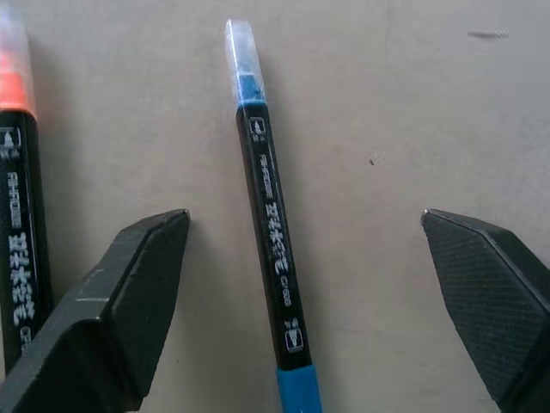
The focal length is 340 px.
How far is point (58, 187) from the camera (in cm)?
9.7
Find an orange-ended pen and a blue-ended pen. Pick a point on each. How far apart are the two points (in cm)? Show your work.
Orange-ended pen: pixel (18, 216), depth: about 8.8 cm
Blue-ended pen: pixel (272, 250), depth: about 10.1 cm
Offset in the image plane: about 6.8 cm
Depth offset = 10.1 - 8.8 = 1.3 cm
Straight-line distance = sqrt(offset in the image plane^2 + depth offset^2) = sqrt(6.8^2 + 1.3^2) = 6.9 cm
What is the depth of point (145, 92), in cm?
10.9
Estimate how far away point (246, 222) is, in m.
0.108
